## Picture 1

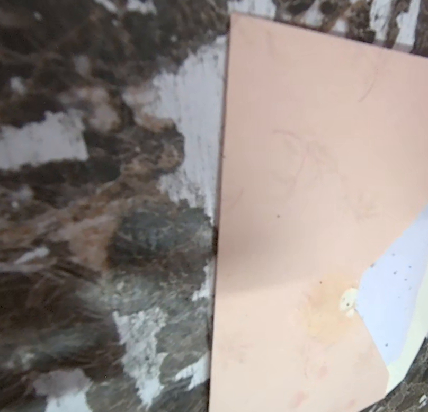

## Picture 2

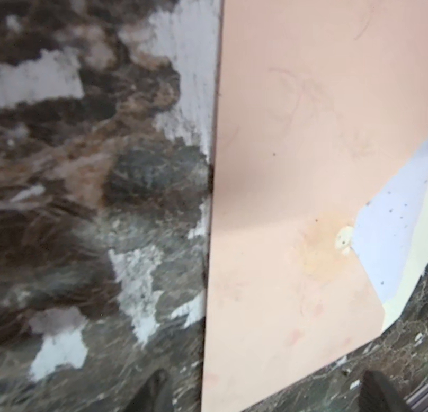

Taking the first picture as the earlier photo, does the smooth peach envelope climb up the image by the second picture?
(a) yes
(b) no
a
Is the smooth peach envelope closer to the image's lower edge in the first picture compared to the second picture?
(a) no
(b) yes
b
